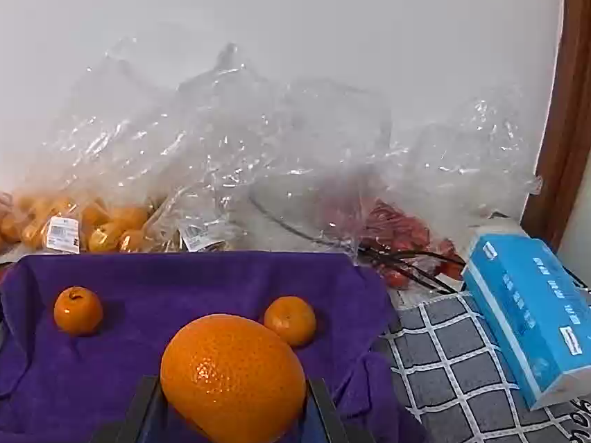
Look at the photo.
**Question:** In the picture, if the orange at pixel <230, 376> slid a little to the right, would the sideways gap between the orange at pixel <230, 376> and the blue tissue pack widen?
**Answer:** No.

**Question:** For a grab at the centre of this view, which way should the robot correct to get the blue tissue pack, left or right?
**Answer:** Right.

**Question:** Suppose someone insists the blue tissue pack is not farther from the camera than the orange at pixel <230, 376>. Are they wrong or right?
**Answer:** Wrong.

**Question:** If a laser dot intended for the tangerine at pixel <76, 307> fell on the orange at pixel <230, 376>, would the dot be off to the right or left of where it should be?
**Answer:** Right.

